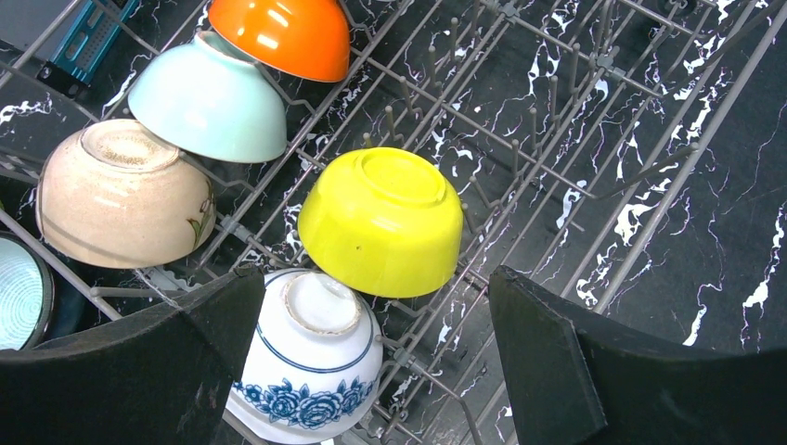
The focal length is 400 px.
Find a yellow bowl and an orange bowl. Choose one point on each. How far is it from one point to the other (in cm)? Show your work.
Yellow bowl: at (380, 212), depth ≈ 22.8 cm
Orange bowl: at (290, 32), depth ≈ 29.4 cm
Difference in the image plane ≈ 15.1 cm
Depth difference = 29.4 - 22.8 = 6.6 cm
Distance = √(difference in the image plane² + depth difference²) = √(15.1² + 6.6²) = 16.5 cm
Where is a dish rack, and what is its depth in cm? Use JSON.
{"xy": [515, 161], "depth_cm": 38.1}
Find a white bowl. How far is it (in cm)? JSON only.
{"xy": [304, 393], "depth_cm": 21.5}
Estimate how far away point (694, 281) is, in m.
0.356
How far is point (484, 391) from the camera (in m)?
0.351
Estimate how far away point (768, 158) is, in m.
0.371
